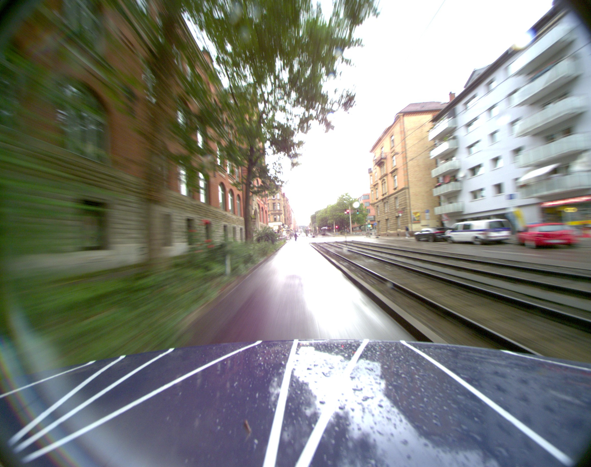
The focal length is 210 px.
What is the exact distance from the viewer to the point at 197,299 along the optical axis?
6.10 metres

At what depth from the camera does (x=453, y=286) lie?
7.88m

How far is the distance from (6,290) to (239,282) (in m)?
5.44

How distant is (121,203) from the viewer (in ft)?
29.2

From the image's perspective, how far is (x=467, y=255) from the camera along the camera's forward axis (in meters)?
17.8

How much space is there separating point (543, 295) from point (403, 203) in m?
30.1

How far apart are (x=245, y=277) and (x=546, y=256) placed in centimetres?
1695

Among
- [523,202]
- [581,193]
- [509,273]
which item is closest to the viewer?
[509,273]

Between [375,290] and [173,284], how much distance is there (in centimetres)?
700

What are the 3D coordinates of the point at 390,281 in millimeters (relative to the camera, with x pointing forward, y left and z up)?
(9321, -4213, -2069)

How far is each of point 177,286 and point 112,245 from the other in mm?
5482

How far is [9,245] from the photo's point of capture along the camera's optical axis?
148 centimetres

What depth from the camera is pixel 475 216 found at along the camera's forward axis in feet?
79.6

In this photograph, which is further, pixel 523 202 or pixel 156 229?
pixel 523 202

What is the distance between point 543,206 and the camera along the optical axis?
17369mm

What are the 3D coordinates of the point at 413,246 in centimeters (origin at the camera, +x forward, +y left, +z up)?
(2825, -1593, -142)

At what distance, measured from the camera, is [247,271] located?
27.4ft

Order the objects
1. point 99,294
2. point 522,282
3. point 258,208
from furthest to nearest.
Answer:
point 258,208, point 522,282, point 99,294

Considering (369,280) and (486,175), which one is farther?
(486,175)

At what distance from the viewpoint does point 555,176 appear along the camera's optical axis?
710 inches

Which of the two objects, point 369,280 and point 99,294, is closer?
point 99,294

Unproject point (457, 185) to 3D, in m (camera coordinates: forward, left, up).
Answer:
(25.71, -19.97, 6.21)

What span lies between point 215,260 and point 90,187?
5.49 meters
